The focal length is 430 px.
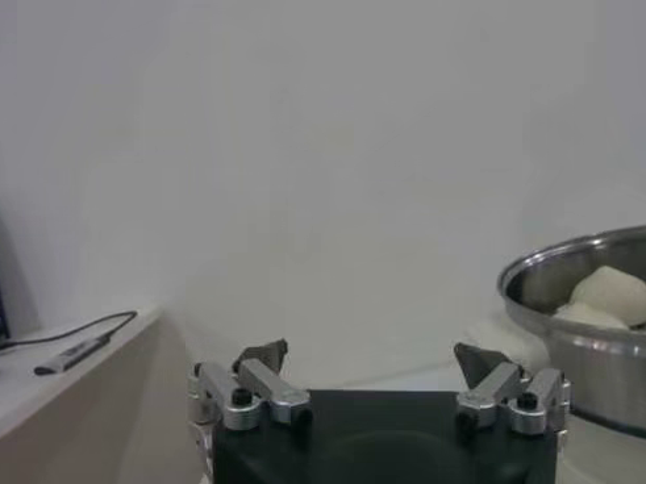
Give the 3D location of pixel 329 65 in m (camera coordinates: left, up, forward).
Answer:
(-0.011, 0.264, 0.646)

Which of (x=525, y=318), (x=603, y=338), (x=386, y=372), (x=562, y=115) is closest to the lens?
(x=603, y=338)

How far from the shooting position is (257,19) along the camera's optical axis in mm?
643

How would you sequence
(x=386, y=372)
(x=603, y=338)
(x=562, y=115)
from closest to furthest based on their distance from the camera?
(x=603, y=338)
(x=562, y=115)
(x=386, y=372)

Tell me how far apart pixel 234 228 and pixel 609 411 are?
56.2 centimetres

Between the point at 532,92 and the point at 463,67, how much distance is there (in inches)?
4.32

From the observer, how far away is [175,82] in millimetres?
674

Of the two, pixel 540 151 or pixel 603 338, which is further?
pixel 540 151

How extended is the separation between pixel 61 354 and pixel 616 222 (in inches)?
31.50

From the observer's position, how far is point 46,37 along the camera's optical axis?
68.1 cm

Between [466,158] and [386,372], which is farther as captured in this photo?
[386,372]

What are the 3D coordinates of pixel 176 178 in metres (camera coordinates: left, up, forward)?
(0.229, 0.100, 0.700)

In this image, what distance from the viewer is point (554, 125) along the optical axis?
62.9 cm

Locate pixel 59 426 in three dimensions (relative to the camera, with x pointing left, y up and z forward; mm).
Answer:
(460, -324, 788)

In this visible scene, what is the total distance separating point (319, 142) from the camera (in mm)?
670

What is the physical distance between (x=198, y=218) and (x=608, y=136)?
2.130 feet

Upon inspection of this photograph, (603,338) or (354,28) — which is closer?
(603,338)

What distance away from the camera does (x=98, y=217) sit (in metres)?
0.722

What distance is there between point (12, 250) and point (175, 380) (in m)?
0.340

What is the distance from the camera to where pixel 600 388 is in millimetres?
275

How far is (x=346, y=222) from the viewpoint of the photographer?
68.9 centimetres

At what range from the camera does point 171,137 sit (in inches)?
27.16

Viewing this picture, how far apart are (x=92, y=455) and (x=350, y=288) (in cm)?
55.4
